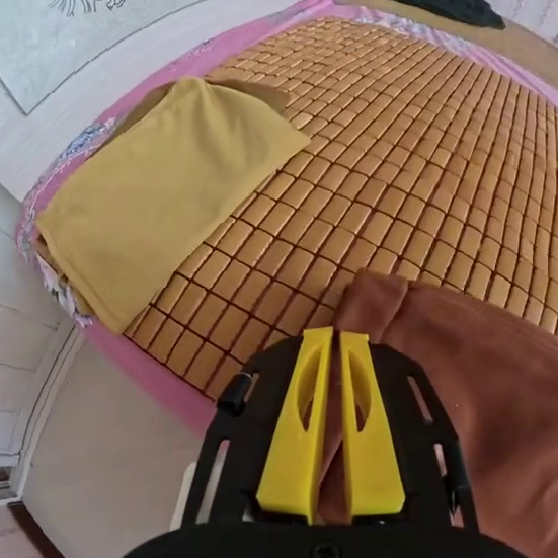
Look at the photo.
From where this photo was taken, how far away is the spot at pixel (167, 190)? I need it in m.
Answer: 0.326 m from the camera.
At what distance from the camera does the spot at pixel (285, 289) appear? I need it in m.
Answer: That's 0.283 m.
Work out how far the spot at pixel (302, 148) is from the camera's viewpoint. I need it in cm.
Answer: Looks like 35.0 cm.
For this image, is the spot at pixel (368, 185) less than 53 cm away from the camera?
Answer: yes
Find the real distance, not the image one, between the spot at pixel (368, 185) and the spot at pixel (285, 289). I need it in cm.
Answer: Roughly 16.4 cm in a straight line.
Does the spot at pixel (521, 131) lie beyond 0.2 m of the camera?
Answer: yes
